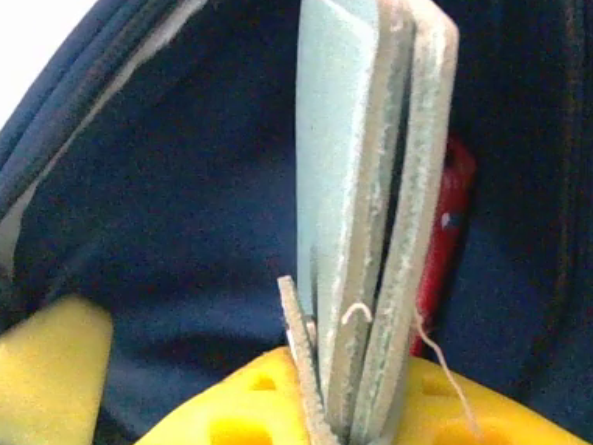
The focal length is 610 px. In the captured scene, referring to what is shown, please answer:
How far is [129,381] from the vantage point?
0.176m

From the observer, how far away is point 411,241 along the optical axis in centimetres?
6.5

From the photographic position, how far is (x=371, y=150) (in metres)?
0.065

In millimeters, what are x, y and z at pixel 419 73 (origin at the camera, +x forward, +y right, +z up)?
(62, 13, 16)

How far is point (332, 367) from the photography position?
0.233 feet

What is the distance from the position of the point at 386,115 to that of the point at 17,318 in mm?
131

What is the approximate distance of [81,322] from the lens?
16.5 cm

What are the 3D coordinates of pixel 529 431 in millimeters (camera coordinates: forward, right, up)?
(69, 27, -24)

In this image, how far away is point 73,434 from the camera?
0.150 metres

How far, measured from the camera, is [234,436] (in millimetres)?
74

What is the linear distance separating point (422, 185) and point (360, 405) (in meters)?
0.026

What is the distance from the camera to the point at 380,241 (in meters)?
0.068

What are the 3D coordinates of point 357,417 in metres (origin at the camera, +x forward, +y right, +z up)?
(0.074, 0.007, -0.023)

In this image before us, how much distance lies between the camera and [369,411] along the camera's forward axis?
0.232ft
